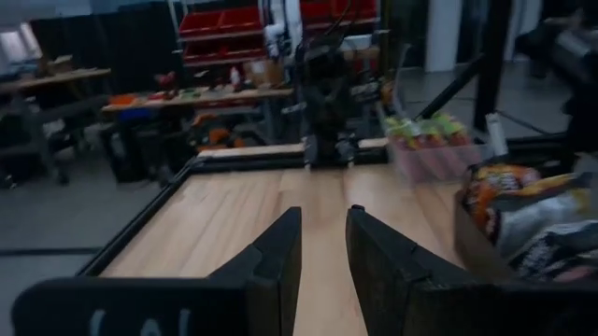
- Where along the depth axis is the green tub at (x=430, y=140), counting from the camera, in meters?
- 0.599 m from the camera.
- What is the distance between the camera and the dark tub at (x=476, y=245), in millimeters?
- 359 mm from the camera.
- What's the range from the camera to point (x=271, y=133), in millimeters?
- I'd estimate 3053 mm.
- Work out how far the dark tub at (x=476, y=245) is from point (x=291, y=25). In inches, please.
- They're about 98.3 in apart.
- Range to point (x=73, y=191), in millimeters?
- Depth: 2861 mm.
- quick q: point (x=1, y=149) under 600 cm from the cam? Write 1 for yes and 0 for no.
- 1
